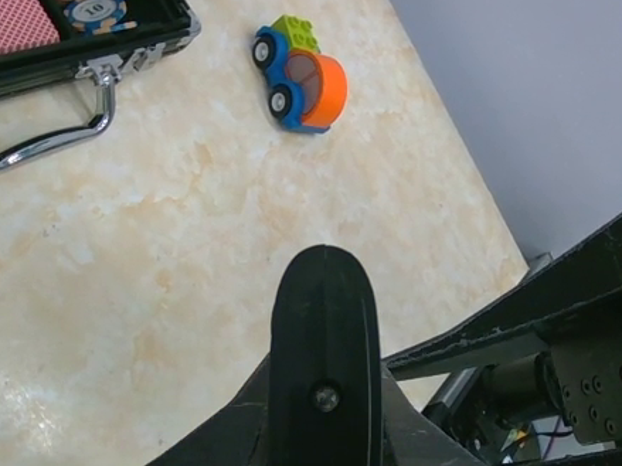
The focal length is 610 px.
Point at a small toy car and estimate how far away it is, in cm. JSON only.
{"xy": [306, 77], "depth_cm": 51.3}
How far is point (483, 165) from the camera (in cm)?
85.9
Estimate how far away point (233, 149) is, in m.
0.48
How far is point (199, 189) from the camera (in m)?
0.44
